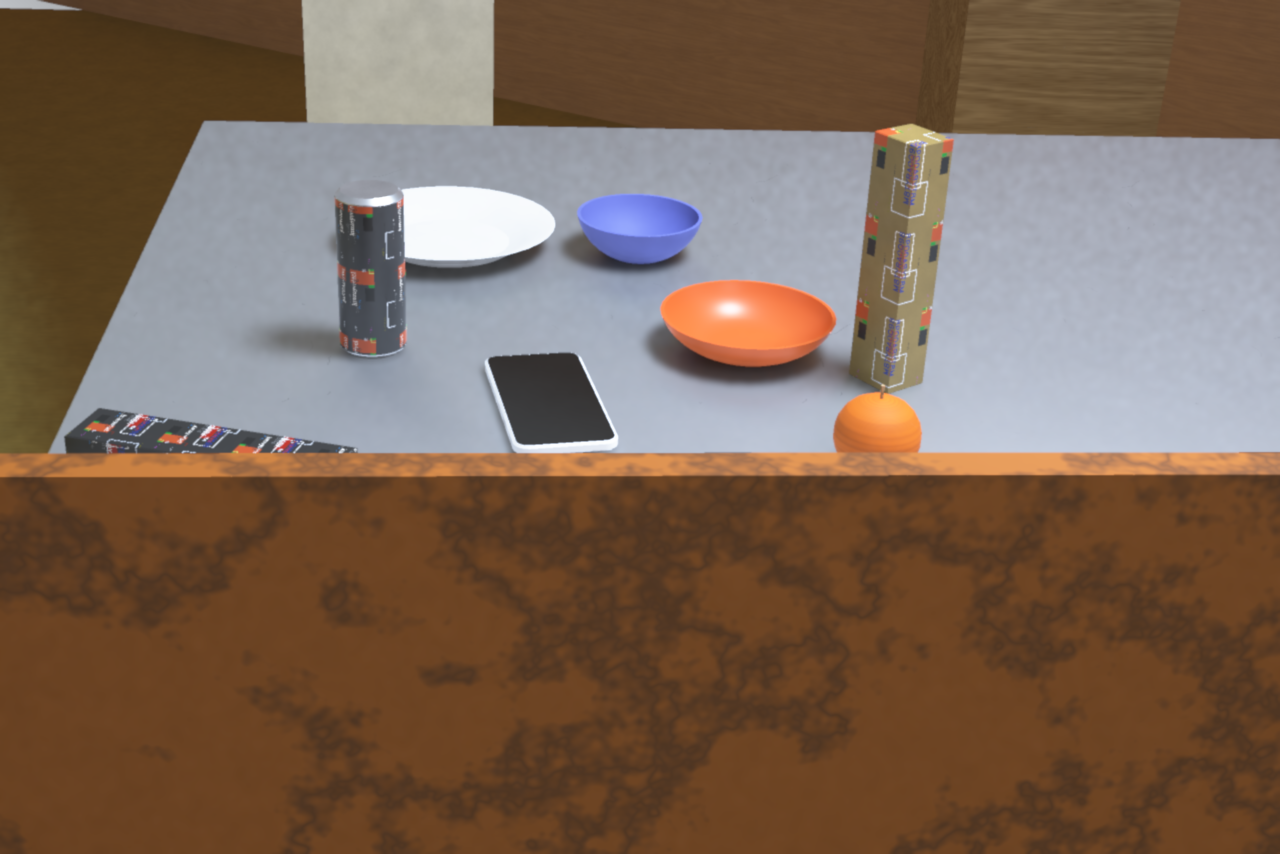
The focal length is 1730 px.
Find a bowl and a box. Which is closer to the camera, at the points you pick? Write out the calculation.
Bowl: at (747, 321), depth ≈ 146.6 cm
Box: at (900, 256), depth ≈ 131.4 cm
Depths: 131.4 < 146.6
Closer to the camera: box
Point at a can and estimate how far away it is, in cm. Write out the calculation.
Location: (371, 268)
Edge pixels: (368, 180), (373, 358)
Apparent size = √((373 − 368)² + (358 − 180)²) = 178 px
Physical size ≈ 14.0 cm
Distance = focal length × physical size / apparent size = 1730 × 14.0 / 178 = 136.1 cm
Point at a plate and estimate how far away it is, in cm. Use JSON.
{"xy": [469, 225], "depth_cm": 165.1}
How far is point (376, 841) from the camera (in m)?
0.77
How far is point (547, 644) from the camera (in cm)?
73.3
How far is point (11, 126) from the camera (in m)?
4.41
